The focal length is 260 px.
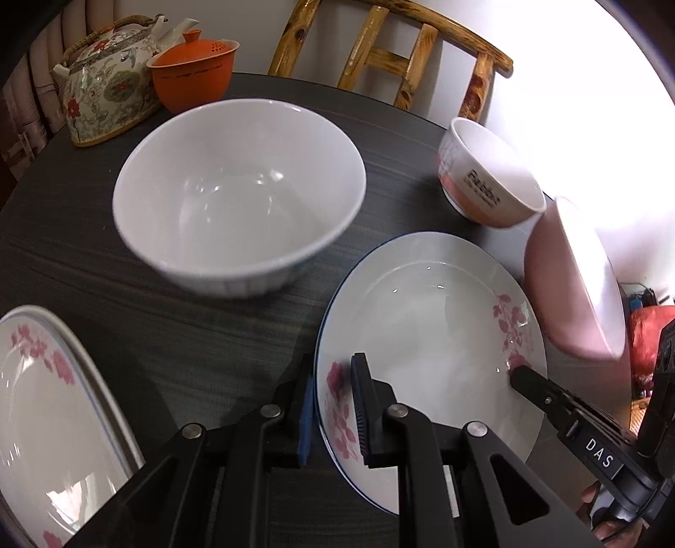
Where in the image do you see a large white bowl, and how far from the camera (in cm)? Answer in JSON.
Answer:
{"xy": [236, 198], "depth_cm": 13.6}

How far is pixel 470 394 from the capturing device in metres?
0.140

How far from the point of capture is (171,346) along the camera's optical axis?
11.2cm

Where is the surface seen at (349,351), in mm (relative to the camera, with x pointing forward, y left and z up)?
(124, -8, -29)

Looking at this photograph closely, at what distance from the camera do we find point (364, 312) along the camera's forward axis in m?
0.133

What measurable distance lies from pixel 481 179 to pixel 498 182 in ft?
0.041

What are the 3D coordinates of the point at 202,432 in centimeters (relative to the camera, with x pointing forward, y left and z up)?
(6.3, 4.0, -4.3)

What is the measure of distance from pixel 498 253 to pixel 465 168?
0.301ft

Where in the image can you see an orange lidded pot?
[194,72]

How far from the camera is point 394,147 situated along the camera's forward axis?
220 mm

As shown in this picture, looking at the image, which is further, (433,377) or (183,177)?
(433,377)

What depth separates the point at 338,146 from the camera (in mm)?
111

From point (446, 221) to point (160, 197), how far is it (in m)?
0.204

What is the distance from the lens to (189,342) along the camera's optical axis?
11.6 cm

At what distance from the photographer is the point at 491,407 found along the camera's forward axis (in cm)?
13.7

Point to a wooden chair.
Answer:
[392, 55]

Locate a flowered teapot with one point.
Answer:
(106,84)

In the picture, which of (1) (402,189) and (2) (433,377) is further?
(1) (402,189)

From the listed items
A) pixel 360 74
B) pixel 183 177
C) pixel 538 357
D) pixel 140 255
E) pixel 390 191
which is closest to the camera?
pixel 140 255

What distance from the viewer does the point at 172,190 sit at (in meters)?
0.109

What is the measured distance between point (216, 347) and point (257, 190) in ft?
0.296

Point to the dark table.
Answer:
(85, 253)
